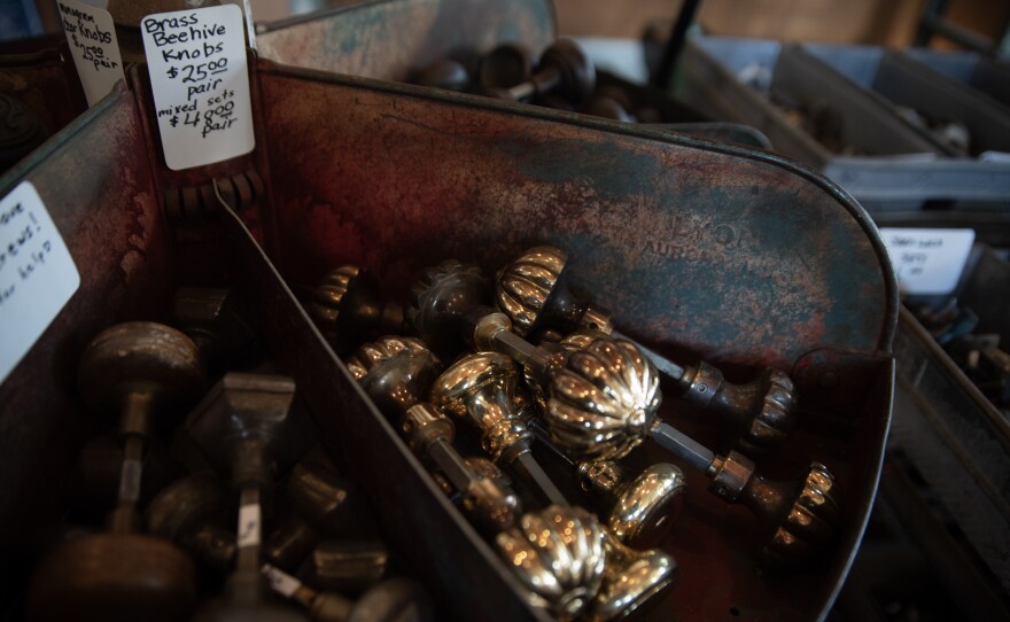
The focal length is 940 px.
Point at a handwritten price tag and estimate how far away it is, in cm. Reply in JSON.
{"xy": [927, 257], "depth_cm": 65.0}
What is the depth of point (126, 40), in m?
0.467
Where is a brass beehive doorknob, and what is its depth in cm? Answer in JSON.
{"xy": [693, 383], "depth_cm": 46.6}
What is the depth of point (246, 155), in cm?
51.8
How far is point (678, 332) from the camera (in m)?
0.500
